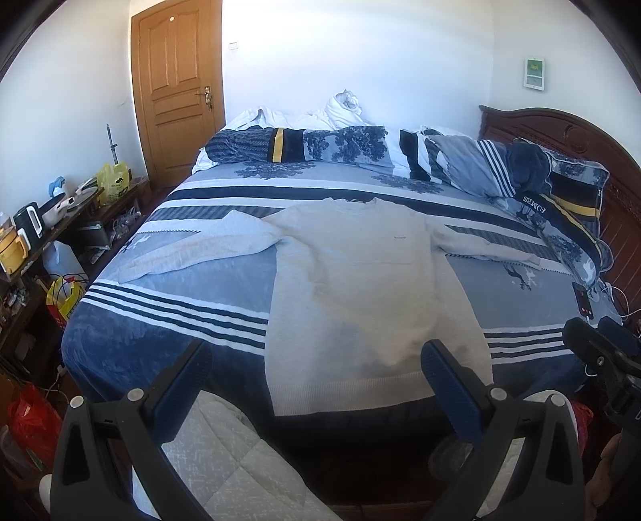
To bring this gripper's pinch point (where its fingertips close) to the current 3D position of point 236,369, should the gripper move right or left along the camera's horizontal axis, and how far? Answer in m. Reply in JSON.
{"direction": "left", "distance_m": 0.130}

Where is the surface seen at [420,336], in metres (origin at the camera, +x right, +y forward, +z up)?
(0.175, 0.382, -0.114)

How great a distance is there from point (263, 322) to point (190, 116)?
226.9 centimetres

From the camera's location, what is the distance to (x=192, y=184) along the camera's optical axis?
3.149ft

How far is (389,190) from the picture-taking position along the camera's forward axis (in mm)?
889

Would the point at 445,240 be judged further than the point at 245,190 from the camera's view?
No

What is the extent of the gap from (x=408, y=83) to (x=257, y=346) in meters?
2.220

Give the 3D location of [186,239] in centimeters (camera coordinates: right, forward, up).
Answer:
(-36.6, 61.5, 8.4)

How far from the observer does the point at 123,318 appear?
1.317 ft

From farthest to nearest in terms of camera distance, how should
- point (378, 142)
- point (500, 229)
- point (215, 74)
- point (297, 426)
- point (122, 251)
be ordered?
1. point (215, 74)
2. point (378, 142)
3. point (500, 229)
4. point (122, 251)
5. point (297, 426)

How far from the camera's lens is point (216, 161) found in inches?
43.80

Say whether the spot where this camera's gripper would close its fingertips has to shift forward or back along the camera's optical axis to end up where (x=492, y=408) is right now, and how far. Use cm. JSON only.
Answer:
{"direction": "back", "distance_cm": 7.6}

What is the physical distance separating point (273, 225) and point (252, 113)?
112.6 cm

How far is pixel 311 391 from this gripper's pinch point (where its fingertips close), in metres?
0.257

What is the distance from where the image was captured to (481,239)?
2.127ft

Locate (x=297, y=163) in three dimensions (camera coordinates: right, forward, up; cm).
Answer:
(-9.7, 109.4, 50.5)

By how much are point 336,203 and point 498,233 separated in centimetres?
60.2

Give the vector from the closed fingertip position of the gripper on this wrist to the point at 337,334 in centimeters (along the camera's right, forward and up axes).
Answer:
(3.3, 26.2, -7.2)

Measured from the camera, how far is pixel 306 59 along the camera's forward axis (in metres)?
1.449

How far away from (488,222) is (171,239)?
109.7 cm

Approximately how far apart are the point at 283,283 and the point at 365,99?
1.918m

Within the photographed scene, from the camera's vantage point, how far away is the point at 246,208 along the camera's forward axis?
29.83 inches

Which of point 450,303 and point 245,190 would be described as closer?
point 450,303

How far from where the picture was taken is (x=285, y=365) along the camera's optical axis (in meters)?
0.367

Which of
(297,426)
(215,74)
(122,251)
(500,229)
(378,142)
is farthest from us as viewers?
(215,74)

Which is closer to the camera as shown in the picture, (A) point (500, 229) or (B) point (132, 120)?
(A) point (500, 229)

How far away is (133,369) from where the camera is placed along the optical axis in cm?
32.6
